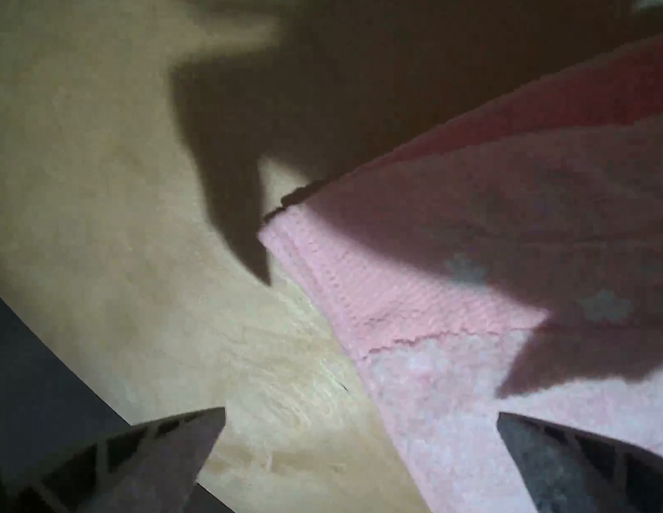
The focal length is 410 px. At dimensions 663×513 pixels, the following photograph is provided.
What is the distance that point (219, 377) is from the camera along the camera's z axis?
0.690 ft

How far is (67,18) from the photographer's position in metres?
0.132

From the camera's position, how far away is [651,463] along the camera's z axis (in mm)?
60

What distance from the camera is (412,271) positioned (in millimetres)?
122

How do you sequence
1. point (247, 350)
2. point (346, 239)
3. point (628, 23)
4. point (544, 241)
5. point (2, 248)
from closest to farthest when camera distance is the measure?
point (628, 23) < point (544, 241) < point (346, 239) < point (247, 350) < point (2, 248)

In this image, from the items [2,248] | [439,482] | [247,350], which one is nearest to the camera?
[439,482]

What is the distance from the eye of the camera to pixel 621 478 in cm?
6.2

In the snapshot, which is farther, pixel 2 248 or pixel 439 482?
pixel 2 248

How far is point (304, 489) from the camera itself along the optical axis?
24.6 centimetres

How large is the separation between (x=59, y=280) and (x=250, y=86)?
18.0 cm

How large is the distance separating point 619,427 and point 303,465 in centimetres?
17.3

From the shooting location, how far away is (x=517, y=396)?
0.127 meters

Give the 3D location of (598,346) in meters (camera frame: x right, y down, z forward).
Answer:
(0.077, 0.025, 0.107)

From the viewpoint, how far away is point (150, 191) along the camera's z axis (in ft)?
0.518

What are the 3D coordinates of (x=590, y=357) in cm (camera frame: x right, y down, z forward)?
(7.7, 2.9, 11.0)

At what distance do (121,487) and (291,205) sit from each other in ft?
0.296

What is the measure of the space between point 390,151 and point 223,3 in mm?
61

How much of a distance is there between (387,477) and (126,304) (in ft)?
0.540

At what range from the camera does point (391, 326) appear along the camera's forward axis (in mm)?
135

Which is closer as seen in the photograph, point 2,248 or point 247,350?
point 247,350

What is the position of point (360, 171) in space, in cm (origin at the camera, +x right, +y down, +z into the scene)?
(0.8, -2.4, 11.5)

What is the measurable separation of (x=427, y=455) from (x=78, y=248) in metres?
0.191

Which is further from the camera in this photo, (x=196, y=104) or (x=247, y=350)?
(x=247, y=350)
